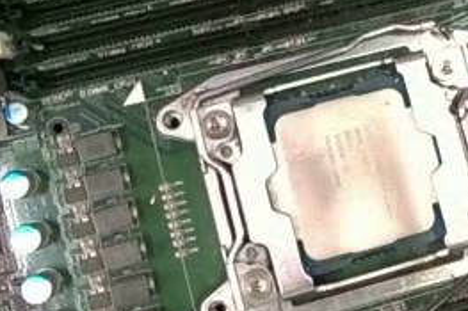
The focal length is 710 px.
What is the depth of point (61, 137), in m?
0.201
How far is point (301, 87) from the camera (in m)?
0.210
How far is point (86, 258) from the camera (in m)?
0.197
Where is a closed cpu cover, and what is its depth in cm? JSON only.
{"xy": [237, 185], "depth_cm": 20.1}
